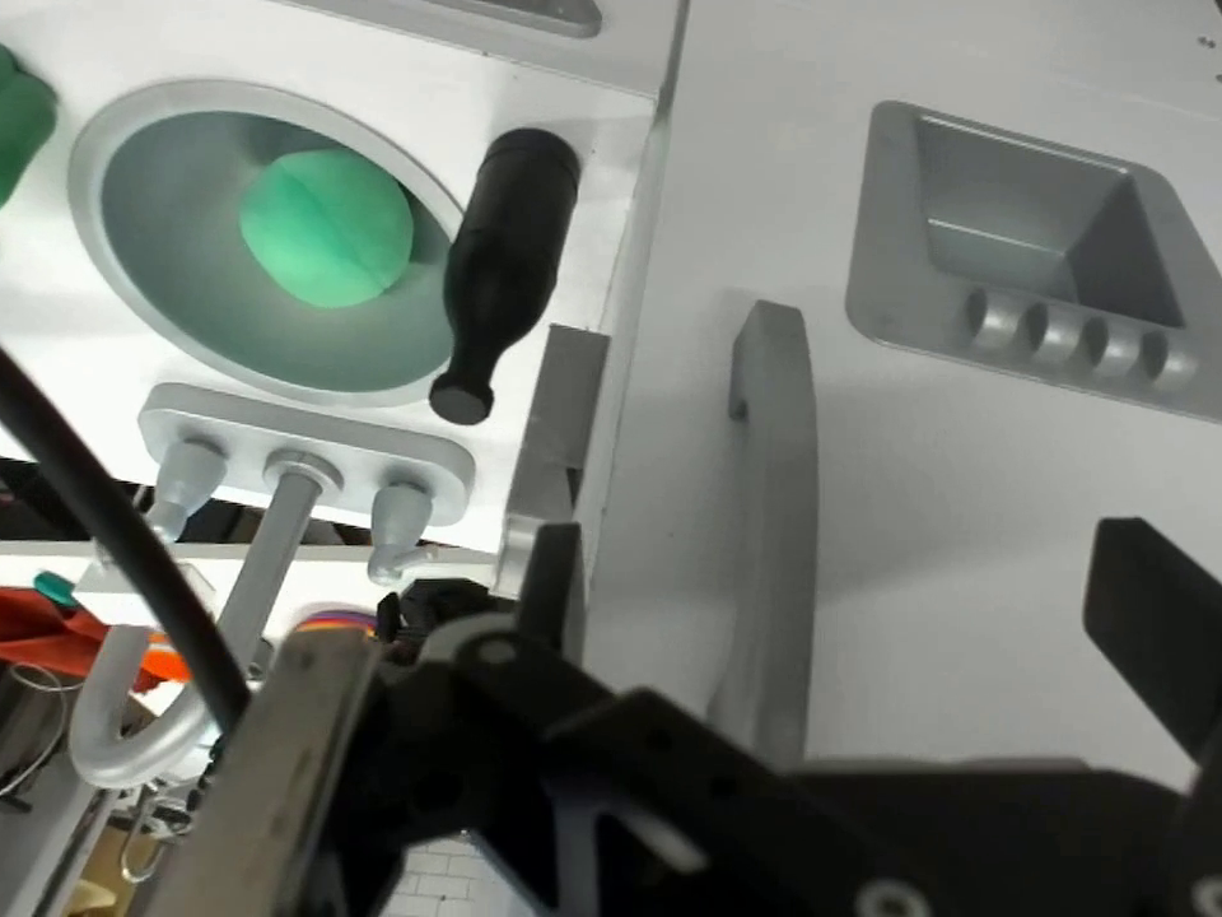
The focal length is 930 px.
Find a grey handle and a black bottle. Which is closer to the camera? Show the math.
Grey handle: at (760, 702), depth ≈ 16.5 cm
Black bottle: at (523, 199), depth ≈ 29.1 cm
Comparison: 16.5 < 29.1
Closer: grey handle
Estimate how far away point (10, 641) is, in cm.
121.5
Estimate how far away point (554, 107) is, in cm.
30.3
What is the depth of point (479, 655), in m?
0.113
